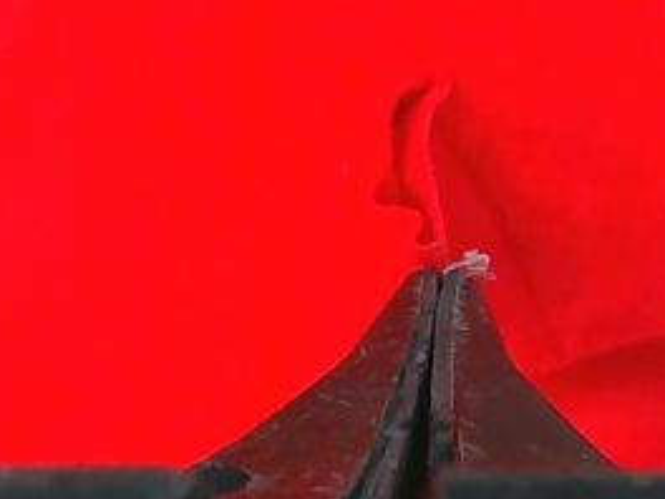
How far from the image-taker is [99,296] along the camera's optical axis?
0.730ft

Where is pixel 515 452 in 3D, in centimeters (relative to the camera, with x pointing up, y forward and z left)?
(-1.7, 8.2, -1.5)

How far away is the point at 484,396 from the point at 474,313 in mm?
31

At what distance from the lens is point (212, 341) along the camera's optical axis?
0.230 m

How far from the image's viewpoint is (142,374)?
23.1 cm

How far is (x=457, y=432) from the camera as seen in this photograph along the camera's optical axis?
8.8cm

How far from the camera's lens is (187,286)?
0.738ft

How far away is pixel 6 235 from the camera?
21.4cm

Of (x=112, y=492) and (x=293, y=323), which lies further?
(x=293, y=323)

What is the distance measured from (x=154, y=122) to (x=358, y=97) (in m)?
0.043

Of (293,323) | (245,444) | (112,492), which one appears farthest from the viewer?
(293,323)

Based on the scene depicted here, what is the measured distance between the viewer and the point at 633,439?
0.826 ft

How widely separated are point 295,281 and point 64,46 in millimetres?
70

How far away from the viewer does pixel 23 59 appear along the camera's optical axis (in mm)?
201

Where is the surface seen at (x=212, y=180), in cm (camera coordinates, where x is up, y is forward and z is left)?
(1.5, 21.8, 2.5)

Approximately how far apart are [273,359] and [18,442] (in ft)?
0.189

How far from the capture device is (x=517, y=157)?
22.3 cm

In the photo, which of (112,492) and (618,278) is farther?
(618,278)

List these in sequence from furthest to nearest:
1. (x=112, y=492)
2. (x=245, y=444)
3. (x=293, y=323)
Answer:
(x=293, y=323) → (x=245, y=444) → (x=112, y=492)

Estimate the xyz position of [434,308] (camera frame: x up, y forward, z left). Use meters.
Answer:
(-0.007, 0.127, -0.013)

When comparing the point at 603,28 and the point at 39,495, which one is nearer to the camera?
the point at 39,495

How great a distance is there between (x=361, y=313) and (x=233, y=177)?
0.043 m

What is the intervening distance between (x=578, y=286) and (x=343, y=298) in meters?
0.055
